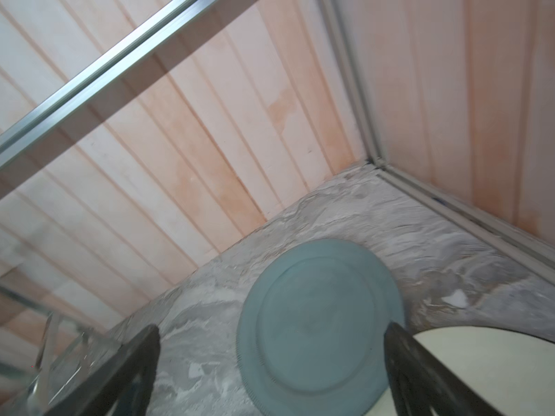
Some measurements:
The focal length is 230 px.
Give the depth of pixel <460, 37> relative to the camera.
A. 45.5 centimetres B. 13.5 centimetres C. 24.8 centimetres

C.

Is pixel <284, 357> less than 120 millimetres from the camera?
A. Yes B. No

B.

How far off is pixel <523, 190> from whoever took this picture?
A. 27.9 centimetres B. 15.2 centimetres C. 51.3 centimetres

A.

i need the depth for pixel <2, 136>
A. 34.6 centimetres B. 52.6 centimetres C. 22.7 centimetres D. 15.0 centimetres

A.

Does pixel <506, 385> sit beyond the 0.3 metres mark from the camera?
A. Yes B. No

B.

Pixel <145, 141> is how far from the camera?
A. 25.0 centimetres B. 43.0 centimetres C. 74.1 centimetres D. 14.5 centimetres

B.

